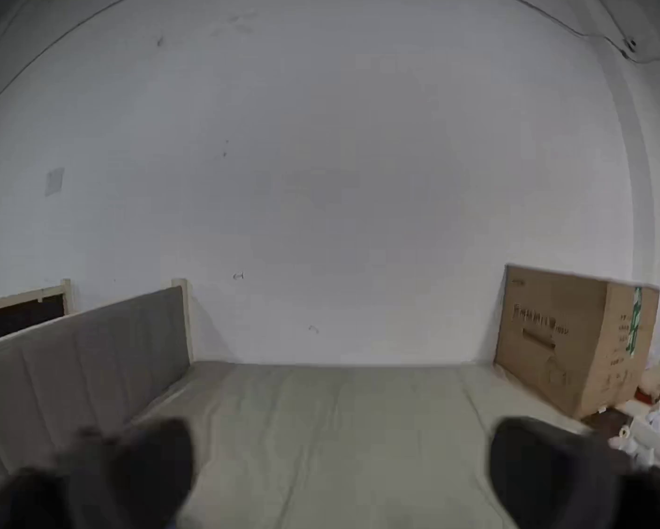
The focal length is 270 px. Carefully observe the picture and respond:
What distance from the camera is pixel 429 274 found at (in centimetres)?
113.2

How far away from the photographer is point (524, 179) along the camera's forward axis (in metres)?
1.098

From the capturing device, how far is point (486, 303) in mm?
1142

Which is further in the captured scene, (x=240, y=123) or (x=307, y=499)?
(x=240, y=123)

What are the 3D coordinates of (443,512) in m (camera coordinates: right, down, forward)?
(0.225, 0.488, 0.339)

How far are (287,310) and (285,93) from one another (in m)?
0.998

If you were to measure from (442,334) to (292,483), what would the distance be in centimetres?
94.1

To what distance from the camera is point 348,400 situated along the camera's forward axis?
2.691ft

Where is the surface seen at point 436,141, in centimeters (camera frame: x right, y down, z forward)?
(47.7, -57.7, 109.5)

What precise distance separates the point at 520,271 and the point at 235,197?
4.339ft

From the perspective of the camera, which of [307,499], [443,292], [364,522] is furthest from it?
[443,292]

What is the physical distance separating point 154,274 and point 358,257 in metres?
0.960

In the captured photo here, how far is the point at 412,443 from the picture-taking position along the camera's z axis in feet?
1.909

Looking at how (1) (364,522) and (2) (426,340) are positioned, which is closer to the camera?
(1) (364,522)

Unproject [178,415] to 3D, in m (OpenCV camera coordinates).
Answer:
(-0.482, 0.453, 0.654)

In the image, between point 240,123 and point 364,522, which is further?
point 240,123

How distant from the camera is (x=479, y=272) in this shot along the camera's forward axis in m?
1.133

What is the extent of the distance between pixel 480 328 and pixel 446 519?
3.257ft

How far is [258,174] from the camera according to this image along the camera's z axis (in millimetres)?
1102

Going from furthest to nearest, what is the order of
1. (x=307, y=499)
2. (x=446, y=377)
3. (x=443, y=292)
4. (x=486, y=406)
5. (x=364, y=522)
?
(x=443, y=292), (x=446, y=377), (x=486, y=406), (x=307, y=499), (x=364, y=522)

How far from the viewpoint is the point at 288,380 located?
962mm

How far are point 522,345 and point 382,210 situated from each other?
87.1cm

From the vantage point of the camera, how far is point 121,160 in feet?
3.486
